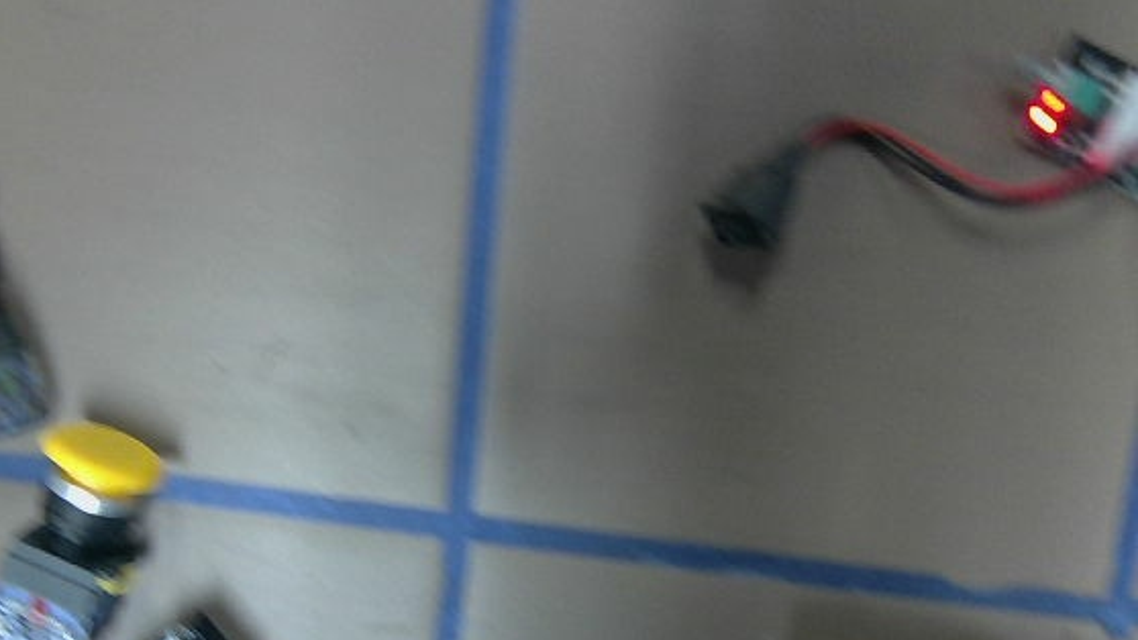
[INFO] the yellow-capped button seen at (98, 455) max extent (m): 0.04
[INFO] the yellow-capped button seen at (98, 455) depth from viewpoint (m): 0.31
